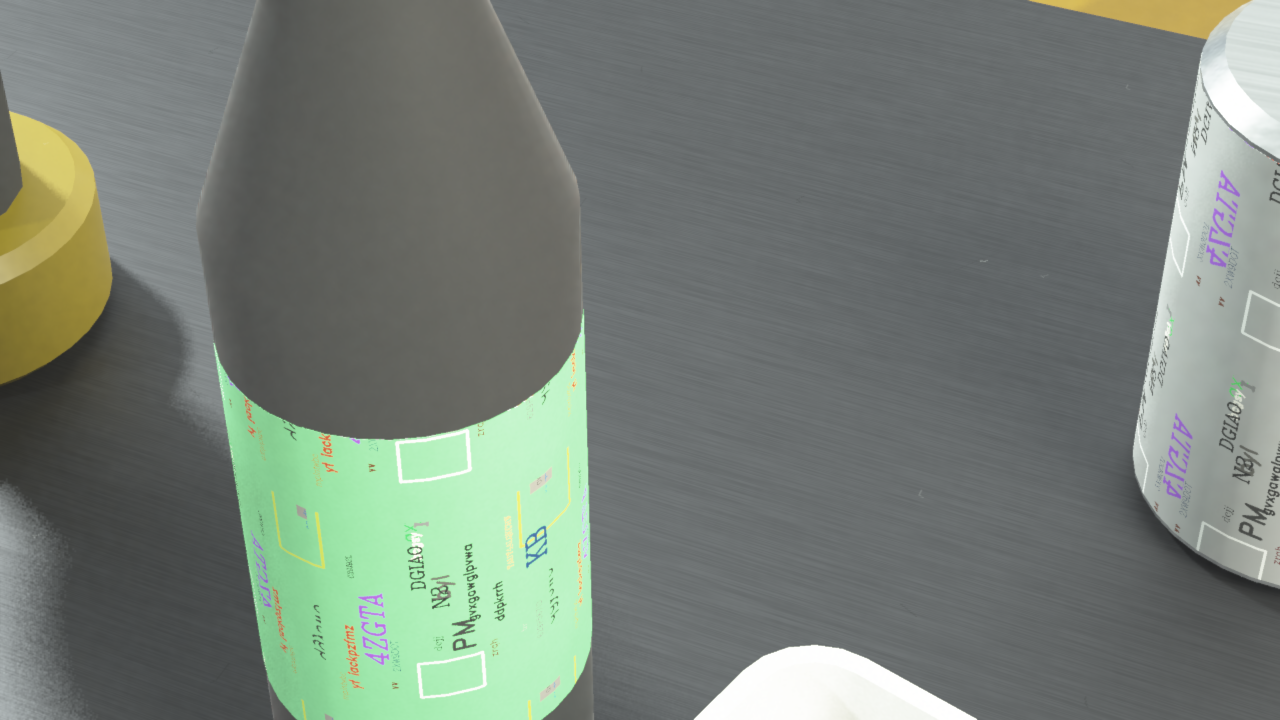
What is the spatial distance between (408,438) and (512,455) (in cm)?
1.9

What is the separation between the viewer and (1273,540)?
0.49m

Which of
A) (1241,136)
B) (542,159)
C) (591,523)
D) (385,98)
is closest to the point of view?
(385,98)

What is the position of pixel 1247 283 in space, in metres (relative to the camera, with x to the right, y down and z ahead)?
(0.116, -0.015, 0.457)

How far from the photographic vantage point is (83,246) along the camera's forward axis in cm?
55.1

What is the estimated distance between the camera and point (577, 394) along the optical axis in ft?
1.28

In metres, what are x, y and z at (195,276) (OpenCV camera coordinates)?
(-0.109, -0.020, 0.583)

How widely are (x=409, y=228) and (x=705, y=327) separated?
22.6cm

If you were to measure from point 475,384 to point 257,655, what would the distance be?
0.479 ft

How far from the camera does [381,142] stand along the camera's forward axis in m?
0.34

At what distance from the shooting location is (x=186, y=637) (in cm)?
49.2

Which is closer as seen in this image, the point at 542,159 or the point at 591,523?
the point at 542,159

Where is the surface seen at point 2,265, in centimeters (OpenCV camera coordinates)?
(-14.2, -2.1, 53.2)

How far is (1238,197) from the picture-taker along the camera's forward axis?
1.475 feet

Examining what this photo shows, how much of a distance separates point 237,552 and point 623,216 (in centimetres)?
14.4

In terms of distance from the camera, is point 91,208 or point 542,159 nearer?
point 542,159

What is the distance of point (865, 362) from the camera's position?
0.56m

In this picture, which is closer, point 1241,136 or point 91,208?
point 1241,136

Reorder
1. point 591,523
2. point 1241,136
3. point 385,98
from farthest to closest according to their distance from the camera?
1. point 591,523
2. point 1241,136
3. point 385,98

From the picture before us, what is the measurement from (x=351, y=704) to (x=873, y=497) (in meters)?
0.15

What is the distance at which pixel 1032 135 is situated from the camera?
0.63m

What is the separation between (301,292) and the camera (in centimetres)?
35.2

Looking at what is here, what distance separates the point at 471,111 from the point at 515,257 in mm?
24
